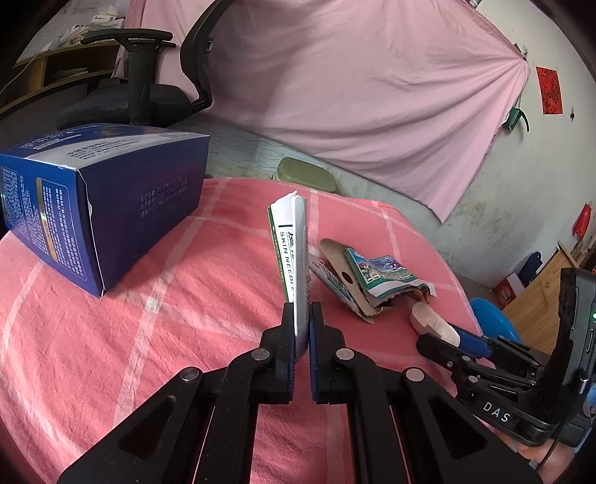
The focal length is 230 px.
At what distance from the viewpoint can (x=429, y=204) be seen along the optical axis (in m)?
1.03

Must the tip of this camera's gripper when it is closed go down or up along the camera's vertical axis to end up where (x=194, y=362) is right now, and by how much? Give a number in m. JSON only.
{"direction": "down", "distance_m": 0.021}

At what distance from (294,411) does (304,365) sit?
2.9 cm

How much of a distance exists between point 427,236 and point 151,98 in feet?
4.70

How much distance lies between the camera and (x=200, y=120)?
0.83 meters

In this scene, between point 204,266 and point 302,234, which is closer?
point 302,234

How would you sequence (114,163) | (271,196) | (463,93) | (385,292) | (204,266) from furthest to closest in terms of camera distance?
(463,93) > (271,196) > (385,292) > (204,266) > (114,163)

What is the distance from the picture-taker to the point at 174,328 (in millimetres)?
104

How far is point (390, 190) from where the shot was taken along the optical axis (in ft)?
3.39

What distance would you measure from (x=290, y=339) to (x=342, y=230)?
167 millimetres

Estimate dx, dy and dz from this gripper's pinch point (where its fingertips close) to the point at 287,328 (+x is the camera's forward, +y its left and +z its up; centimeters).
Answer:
(-3.9, 0.5, 0.3)

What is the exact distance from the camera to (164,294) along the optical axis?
0.11m

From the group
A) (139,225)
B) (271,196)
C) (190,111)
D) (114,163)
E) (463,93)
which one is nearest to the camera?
(114,163)

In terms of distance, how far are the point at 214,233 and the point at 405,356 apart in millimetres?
171

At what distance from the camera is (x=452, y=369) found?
0.11 meters

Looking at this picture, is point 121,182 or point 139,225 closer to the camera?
point 121,182

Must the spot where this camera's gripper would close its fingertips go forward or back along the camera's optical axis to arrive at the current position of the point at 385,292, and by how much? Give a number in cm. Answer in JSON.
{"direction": "forward", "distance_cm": 3.0}

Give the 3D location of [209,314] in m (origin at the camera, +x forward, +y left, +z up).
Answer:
(0.117, 0.050, -0.035)

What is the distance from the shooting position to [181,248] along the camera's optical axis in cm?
14.5

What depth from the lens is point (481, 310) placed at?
13.94 inches

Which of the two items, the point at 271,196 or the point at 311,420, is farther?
the point at 271,196

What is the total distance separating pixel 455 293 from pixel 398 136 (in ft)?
2.68

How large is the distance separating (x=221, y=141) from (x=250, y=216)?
0.89 metres

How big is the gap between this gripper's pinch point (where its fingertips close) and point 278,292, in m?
0.02

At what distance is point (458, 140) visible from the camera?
2.536 feet

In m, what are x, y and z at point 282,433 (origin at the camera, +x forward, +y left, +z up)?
(0.084, 0.008, -0.088)

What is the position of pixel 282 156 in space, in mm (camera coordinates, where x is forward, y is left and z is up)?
(952, 72, 420)
